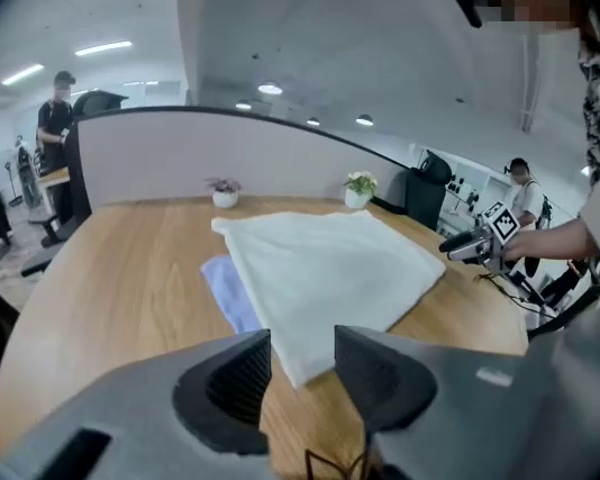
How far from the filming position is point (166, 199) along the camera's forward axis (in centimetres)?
37.5

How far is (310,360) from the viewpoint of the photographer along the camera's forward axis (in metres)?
0.132

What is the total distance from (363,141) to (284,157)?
460.4 cm

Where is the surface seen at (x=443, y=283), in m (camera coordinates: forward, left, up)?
(0.295, -0.306, -0.090)

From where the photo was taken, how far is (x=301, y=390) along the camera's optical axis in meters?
0.108

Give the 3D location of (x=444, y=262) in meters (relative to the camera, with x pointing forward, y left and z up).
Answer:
(0.398, -0.410, -0.059)

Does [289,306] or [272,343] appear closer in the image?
[272,343]

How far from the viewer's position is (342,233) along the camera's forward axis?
0.374 m

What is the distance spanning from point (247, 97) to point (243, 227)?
15.732ft

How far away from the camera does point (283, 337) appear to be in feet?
0.481

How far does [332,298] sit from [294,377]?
4.21 inches

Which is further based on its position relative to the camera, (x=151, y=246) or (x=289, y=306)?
(x=151, y=246)

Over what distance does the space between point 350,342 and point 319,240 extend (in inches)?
10.05

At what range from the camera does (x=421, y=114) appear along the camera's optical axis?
283.7cm

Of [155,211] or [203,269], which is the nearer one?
[203,269]

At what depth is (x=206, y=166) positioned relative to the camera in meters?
0.402

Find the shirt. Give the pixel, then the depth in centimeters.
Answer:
(326,261), 27.1 centimeters

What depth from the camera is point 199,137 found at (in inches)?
13.94
